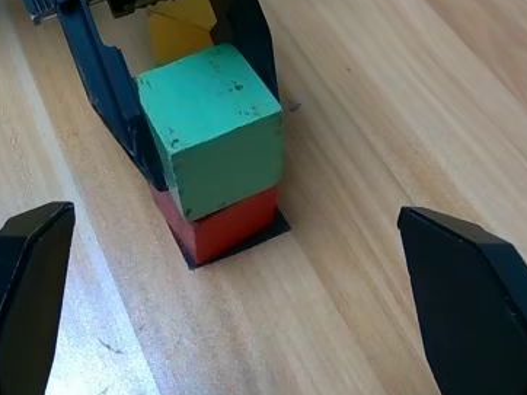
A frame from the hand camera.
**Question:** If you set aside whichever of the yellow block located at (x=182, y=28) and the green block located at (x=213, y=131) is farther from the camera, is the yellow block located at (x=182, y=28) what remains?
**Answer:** no

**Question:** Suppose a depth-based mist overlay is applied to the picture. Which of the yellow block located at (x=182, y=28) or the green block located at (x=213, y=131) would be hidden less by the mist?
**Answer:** the green block

